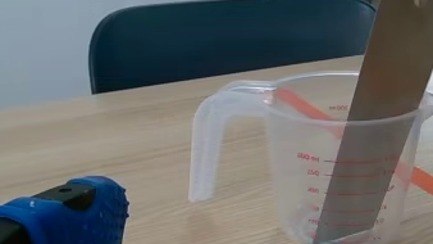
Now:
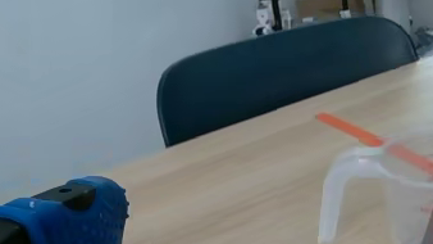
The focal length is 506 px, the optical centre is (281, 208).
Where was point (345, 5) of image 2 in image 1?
hidden
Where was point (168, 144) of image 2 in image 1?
[94, 91]
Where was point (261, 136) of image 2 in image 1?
[192, 96]
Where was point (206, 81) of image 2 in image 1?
[152, 35]
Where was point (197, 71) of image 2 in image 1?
[143, 22]
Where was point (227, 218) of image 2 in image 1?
[108, 167]
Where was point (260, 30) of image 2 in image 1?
hidden
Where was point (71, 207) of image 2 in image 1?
on the gripper
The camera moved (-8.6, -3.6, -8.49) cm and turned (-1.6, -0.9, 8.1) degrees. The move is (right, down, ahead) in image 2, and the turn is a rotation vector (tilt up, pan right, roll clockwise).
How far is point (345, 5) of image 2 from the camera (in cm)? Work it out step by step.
Match in image 1: hidden, so can't triangulate
Depth by eye: about 211.9 cm
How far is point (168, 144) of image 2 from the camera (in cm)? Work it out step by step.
Match in image 1: (94, 91)
Lens distortion: small
Without the rotation = (94, 91) rotated by (1.6, 0.9, -8.1) degrees = (86, 104)
Shift in x = 86 - 168 = -82 px
Pixels from centre = 86 - 281 = -195 px
Depth = (focal length * move right - pixels from centre * move ahead) / shift = (506 * (-8.6) - (-195) * (-8.49)) / (-82) = (-4351.6 - 1655.55) / (-82) = -6007.15 / (-82) = 73.3 cm
